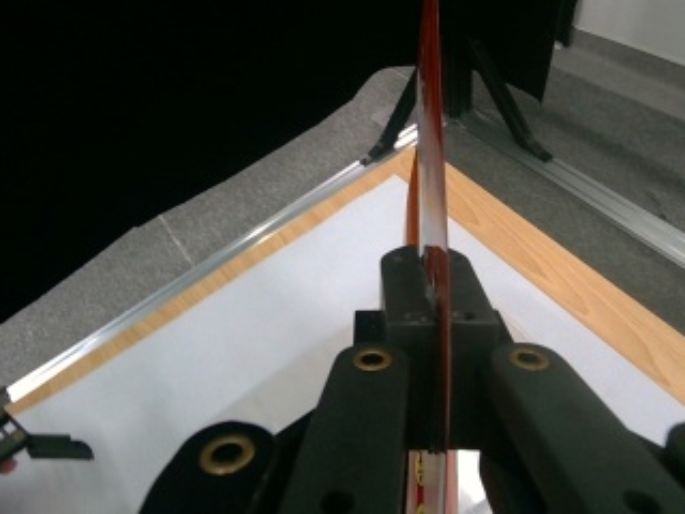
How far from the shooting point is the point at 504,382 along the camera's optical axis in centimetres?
6.4

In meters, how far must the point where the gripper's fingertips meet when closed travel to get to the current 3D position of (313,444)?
0.062

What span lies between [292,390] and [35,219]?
110.3 centimetres

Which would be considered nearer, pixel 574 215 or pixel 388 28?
pixel 574 215

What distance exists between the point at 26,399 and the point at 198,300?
6.98 inches

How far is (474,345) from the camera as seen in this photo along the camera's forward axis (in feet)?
0.251

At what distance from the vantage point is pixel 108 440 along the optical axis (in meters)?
0.417

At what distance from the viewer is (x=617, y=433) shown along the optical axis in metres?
0.053

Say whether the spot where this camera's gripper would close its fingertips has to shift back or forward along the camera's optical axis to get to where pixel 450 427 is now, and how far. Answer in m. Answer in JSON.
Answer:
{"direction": "back", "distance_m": 0.034}

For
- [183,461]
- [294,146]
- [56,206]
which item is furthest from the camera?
[294,146]

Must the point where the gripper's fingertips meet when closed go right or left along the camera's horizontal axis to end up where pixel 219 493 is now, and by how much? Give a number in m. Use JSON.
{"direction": "left", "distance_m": 0.031}

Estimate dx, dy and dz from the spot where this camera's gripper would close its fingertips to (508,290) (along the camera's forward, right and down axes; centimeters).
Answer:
(30.4, 13.4, 2.4)

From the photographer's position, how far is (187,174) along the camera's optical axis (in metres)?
1.329

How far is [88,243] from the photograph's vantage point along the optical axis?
1.290 metres

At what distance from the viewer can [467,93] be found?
1.481 meters

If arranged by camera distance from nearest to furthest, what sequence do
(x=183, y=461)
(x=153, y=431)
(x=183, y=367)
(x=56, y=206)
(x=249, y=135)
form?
(x=183, y=461) < (x=153, y=431) < (x=183, y=367) < (x=56, y=206) < (x=249, y=135)

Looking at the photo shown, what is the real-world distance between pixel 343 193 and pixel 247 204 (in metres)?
1.012

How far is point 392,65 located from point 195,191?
0.745 m

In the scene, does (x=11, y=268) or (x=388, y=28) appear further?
(x=388, y=28)

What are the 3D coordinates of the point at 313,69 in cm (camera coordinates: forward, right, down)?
(133.4, -7.9, -53.4)

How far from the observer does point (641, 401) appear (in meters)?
0.337

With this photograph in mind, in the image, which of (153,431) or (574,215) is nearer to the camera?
(153,431)

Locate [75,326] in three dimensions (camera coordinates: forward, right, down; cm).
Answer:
(136.1, -74.2, 19.5)

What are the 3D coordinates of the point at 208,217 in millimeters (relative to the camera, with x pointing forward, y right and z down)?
(1503, -417, -125)

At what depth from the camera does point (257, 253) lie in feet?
1.713

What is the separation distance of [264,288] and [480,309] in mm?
408

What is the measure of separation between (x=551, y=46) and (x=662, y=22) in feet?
1.794
